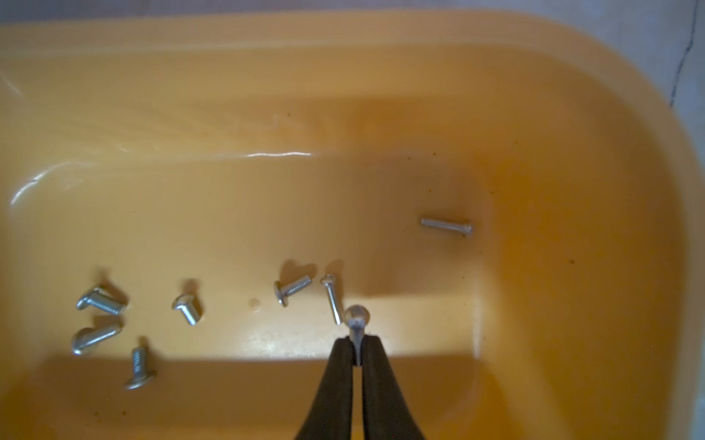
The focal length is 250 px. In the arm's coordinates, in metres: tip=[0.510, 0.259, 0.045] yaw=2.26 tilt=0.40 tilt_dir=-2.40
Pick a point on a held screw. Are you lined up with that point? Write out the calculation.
Held screw: at (358, 315)
Going straight down, the gripper lands at: (356, 331)
Offset right in the picture ≈ 0.001 m
Offset up in the picture ≈ 0.004 m
Picture right, in the arm's axes = (cos(yaw), sin(yaw)) = (cos(2.26), sin(2.26)) = (-0.636, 0.772)
Picture up, in the arm's axes = (-sin(yaw), cos(yaw)) = (-0.772, -0.636)
Move = offset right × picture right + offset up × picture up = 0.001 × (-0.636, 0.772) + 0.004 × (-0.772, -0.636) = (-0.004, -0.002) m
Goal = tip + move = (0.510, 0.259) + (-0.004, -0.002) = (0.506, 0.257) m
Distance to move = √((-0.004)² + (-0.002)²) = 0.004 m
Lined up (within 0.02 m)? 0.004 < 0.02, so yes
